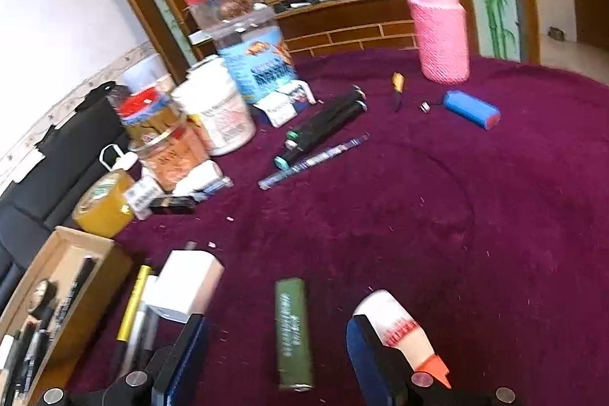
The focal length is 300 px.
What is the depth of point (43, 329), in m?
0.27
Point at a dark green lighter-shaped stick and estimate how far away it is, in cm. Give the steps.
Position in the image: (293, 335)
Edges: (275, 336), (308, 333)
Size in pixels = sqrt((308 - 275)^2 + (336 - 333)^2) = 33 px
True size ≈ 2.1 cm
Distance from the camera = focal length * true size / size in pixels = 300 * 2.1 / 33 = 19.1 cm
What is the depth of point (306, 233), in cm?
25.1
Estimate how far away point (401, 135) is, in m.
0.30
